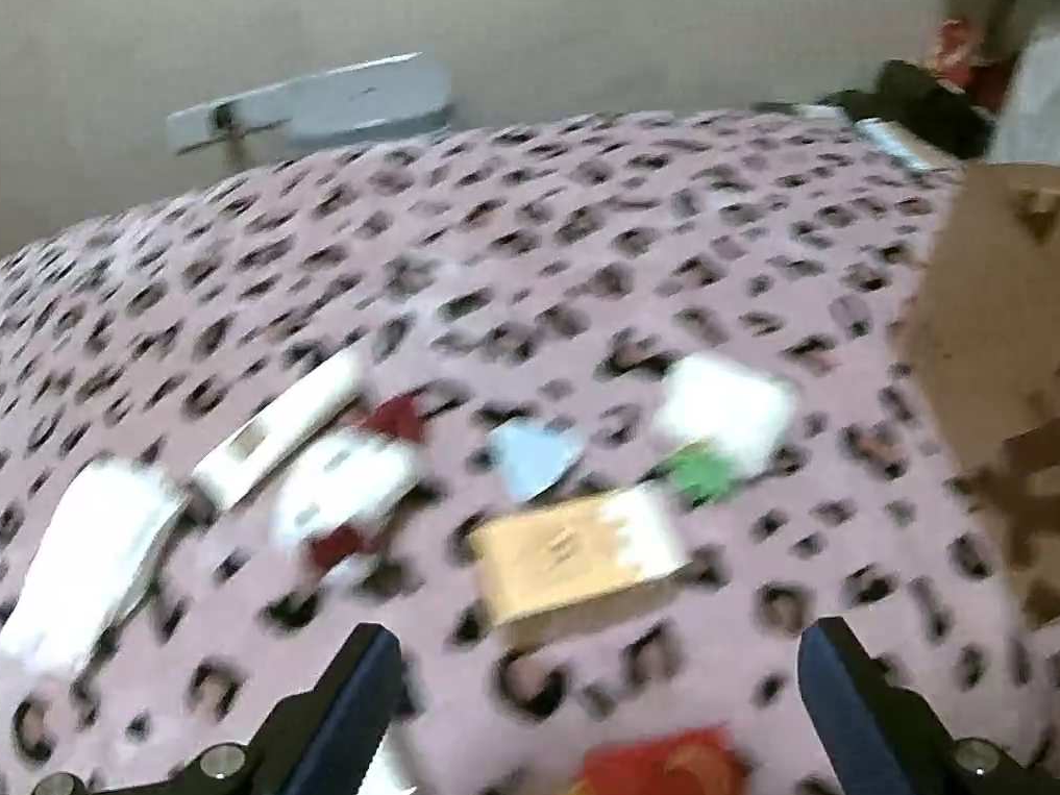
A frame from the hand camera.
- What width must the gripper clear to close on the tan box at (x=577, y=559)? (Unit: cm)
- 5.7cm, roughly.
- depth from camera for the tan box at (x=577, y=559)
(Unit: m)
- Somewhere near 0.268m.
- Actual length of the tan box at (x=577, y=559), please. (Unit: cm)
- 8.6cm, roughly.
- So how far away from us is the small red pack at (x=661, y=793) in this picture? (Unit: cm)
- The camera is 21.7cm from the small red pack at (x=661, y=793).
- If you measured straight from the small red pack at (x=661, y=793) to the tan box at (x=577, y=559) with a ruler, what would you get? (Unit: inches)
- It's about 4.0in.
